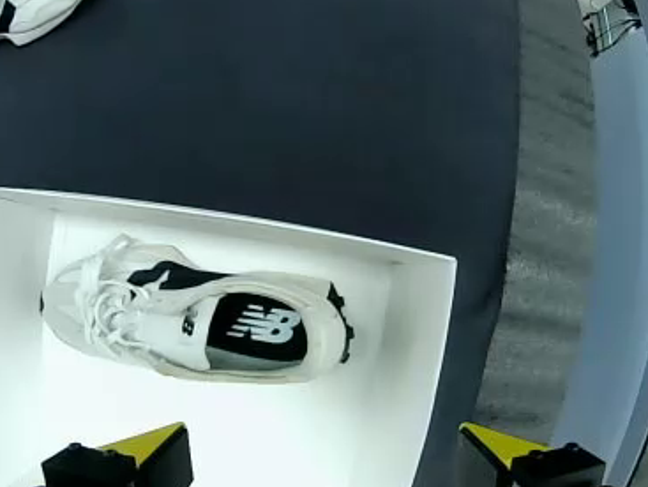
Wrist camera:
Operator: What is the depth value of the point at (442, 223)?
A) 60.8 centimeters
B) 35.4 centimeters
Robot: B) 35.4 centimeters
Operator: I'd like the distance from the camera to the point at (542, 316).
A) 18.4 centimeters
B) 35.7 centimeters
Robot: B) 35.7 centimeters
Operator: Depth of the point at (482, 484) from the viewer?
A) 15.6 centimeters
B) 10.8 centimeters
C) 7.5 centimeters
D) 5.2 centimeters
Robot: C) 7.5 centimeters
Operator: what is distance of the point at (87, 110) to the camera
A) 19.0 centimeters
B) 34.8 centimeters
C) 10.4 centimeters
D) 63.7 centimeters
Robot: B) 34.8 centimeters
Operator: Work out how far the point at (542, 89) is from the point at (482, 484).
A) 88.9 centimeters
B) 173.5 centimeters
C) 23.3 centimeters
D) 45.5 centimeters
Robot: D) 45.5 centimeters
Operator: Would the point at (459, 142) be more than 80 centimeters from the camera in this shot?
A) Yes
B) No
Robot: B) No
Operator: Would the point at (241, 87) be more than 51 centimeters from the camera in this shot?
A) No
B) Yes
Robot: A) No
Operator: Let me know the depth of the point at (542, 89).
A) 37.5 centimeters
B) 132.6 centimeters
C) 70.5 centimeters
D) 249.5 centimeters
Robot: A) 37.5 centimeters
